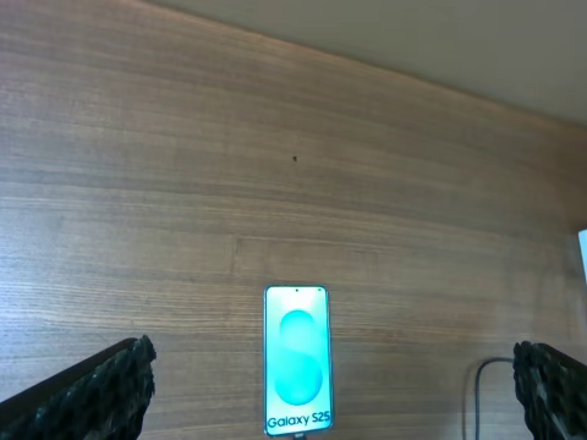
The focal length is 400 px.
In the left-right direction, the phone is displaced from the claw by 0.04 m left.
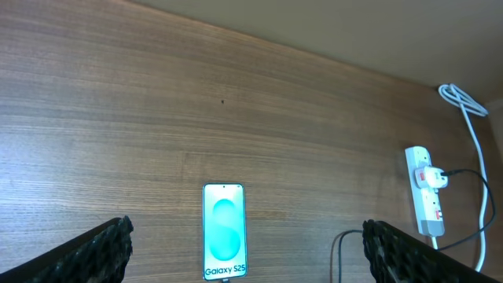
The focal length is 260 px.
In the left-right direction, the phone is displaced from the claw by 0.04 m left.
